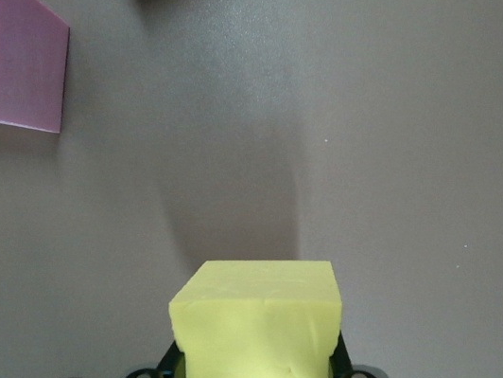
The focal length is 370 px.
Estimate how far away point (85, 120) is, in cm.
21.4
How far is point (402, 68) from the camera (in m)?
0.226
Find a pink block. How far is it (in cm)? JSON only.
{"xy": [23, 38], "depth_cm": 16.9}
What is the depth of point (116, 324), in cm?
23.4
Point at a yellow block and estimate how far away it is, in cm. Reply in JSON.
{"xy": [256, 324], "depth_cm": 13.0}
